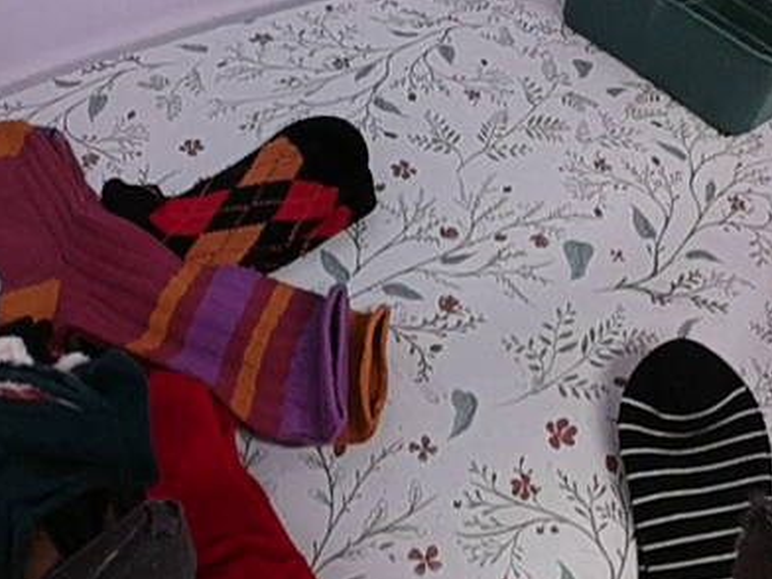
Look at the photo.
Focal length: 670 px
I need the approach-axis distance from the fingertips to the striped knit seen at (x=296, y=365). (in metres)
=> About 0.182 m.
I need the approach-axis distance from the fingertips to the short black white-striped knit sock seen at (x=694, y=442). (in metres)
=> About 0.162 m.
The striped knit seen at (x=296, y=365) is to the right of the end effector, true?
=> No.
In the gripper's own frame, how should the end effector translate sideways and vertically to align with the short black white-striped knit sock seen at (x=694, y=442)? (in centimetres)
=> Right 11.4 cm, down 14.7 cm.
